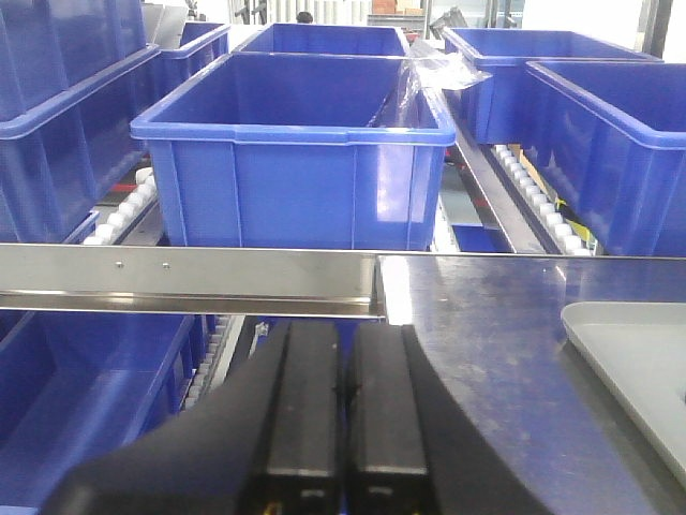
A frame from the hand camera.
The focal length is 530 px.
closer to viewer the spot at pixel [274, 37] vs the spot at pixel [666, 311] ... the spot at pixel [666, 311]
camera-to-spot at pixel [105, 73] distance ... 0.786 meters
3D distance between the spot at pixel [520, 369] and the spot at pixel [182, 239] ... 0.419 meters
the spot at pixel [151, 233] distance from lens ... 0.697 meters
camera-nearest of the spot at pixel [182, 239] and the spot at pixel [620, 91] ... the spot at pixel [182, 239]
the spot at pixel [520, 369] distance from lens ... 0.398 meters
